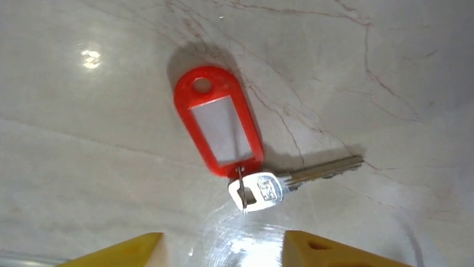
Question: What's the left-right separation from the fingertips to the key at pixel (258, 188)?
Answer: right 0.014 metres

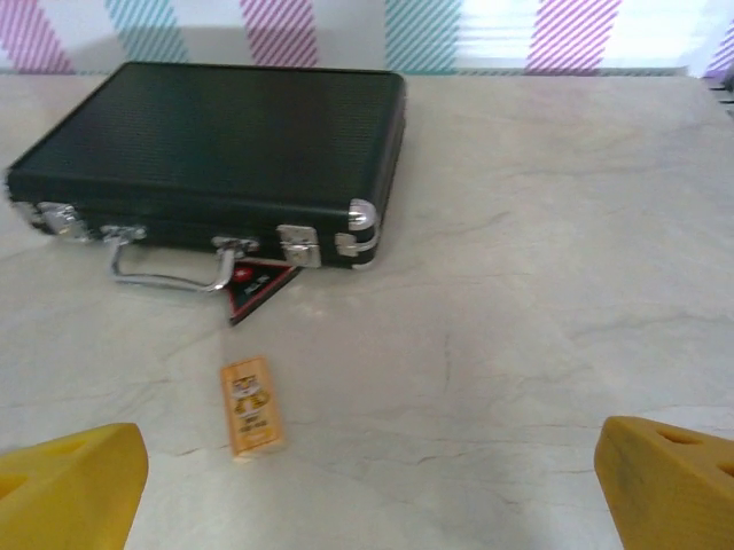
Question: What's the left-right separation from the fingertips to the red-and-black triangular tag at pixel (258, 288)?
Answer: left 0.079 metres

